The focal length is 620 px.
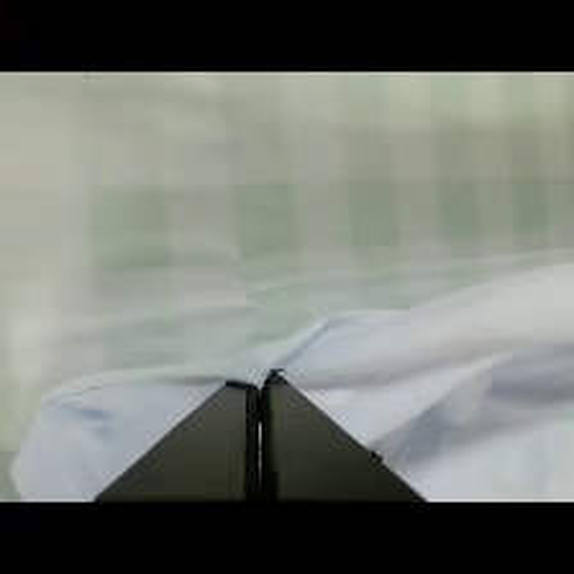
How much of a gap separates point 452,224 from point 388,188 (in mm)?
60

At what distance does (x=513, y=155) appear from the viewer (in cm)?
44.2

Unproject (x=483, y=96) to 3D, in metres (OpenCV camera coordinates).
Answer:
(0.149, -0.139, 0.424)

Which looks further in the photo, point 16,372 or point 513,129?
point 513,129

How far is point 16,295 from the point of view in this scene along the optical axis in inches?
10.24

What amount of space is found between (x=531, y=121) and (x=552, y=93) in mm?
36

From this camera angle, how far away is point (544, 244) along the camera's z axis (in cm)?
46.1

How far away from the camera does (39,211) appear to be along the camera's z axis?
0.266 metres

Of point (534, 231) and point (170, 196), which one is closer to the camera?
point (170, 196)

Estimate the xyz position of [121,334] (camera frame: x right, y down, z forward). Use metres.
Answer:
(-0.067, 0.017, 0.284)

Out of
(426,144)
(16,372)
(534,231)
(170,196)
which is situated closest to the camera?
(16,372)

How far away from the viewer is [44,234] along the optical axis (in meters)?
0.267

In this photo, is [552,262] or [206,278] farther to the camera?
[552,262]

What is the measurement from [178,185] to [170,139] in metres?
0.023

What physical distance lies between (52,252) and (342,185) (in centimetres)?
16.9

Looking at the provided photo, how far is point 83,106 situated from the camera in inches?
10.93

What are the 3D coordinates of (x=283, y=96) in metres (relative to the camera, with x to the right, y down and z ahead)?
(0.009, -0.110, 0.336)

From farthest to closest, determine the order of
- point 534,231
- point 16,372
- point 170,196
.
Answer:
point 534,231, point 170,196, point 16,372

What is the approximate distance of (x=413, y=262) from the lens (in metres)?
0.388

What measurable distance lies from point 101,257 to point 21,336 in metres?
0.049

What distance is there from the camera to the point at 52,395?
0.267m

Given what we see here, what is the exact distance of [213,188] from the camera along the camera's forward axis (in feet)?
1.024

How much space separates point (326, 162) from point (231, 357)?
0.125 m
